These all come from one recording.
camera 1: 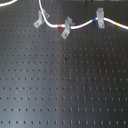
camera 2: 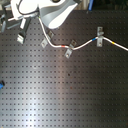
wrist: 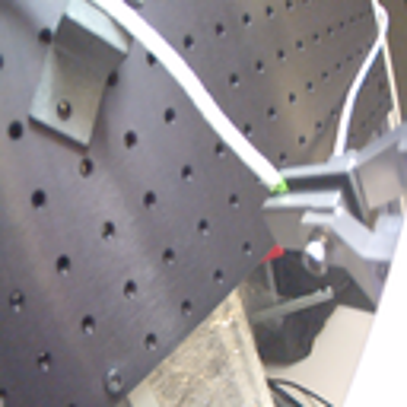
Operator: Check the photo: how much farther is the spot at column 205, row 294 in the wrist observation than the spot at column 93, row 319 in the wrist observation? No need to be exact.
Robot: Just about 0.04m.
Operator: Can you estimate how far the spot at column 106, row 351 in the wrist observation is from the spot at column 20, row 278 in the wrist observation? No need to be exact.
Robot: Roughly 0.05m.
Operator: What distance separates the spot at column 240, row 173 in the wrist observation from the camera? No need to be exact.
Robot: Roughly 0.21m from the viewpoint.
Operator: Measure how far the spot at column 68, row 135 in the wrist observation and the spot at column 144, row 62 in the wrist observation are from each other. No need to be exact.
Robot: The distance is about 0.05m.
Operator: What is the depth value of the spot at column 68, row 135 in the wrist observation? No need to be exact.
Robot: About 0.14m.
